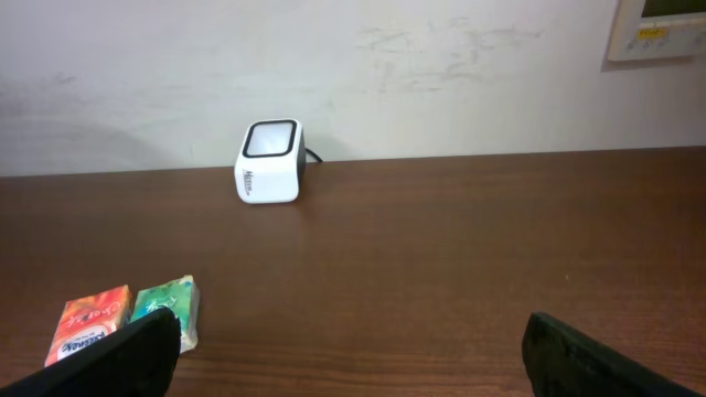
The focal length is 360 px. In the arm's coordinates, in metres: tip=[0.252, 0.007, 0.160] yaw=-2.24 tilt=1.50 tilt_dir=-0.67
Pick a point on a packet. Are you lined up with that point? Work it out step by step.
Packet: pixel (94, 315)
Going straight down, the gripper lands: below the image
Error right in the image ≈ -0.240 m
Error up in the image ≈ 0.157 m
Image right, in the arm's axes = (cos(yaw), sin(yaw)) = (cos(-2.24), sin(-2.24)) = (-0.620, -0.784)
Image up, in the arm's axes = (-sin(yaw), cos(yaw)) = (0.784, -0.620)
Move = error right × image right + error up × image up = -0.240 × (-0.620, -0.784) + 0.157 × (0.784, -0.620) = (0.272, 0.091) m
Goal = tip + move = (0.252, 0.007) + (0.272, 0.091) = (0.524, 0.098) m
Distance to move = √(0.272² + 0.091²) = 0.287 m
Lined up (within 0.02 m)? 0.287 ≥ 0.02, so no
